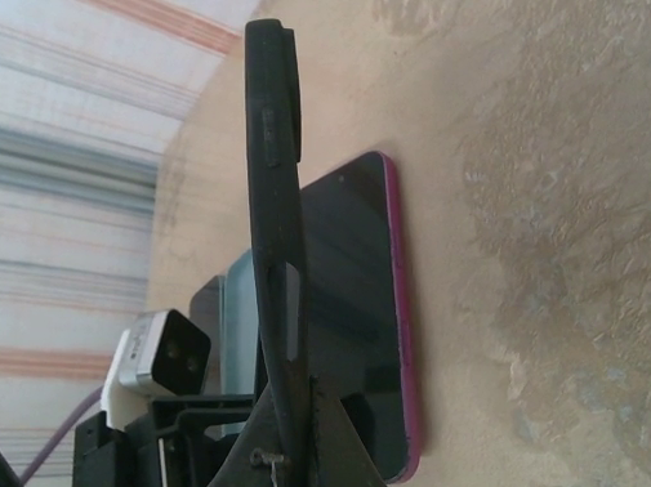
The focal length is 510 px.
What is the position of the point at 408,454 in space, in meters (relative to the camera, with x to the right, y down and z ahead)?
(0.032, 0.081, 0.199)

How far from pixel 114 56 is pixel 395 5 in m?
0.351

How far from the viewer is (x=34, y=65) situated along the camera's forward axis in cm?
50.5

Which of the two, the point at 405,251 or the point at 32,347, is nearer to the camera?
the point at 405,251

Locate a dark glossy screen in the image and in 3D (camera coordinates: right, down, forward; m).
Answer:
(349, 299), at (0.012, 0.027, 0.246)

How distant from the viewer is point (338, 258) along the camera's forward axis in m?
0.258

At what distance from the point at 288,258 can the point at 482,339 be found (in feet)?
0.397

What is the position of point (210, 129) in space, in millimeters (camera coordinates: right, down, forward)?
(-117, -117, 510)

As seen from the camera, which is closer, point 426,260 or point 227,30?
point 426,260

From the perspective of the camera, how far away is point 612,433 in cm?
14.6

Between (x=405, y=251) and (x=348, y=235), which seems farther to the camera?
(x=348, y=235)

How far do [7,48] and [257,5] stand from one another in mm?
259

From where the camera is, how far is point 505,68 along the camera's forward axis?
200 mm

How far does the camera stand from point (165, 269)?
0.559 m

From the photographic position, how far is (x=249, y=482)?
63 mm

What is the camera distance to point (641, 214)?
0.491ft

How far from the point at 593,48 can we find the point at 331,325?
0.160 metres

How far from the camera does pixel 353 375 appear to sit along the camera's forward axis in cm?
23.4
